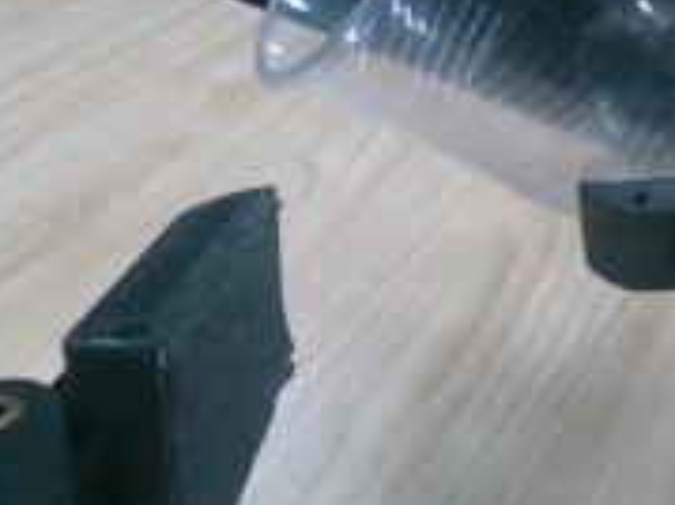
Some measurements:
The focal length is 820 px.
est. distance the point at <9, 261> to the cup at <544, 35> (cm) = 28
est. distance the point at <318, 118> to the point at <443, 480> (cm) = 21
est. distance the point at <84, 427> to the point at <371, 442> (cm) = 23
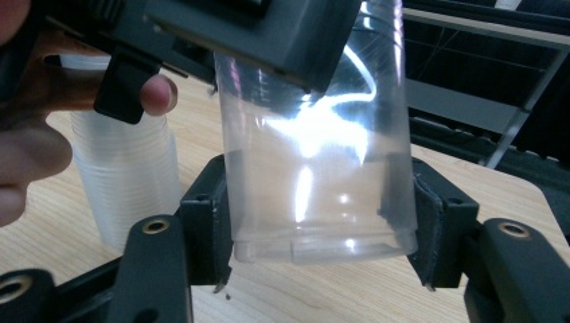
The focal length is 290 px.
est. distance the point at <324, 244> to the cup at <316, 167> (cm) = 2
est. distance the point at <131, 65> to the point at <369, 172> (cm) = 11
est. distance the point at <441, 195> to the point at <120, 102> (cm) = 13
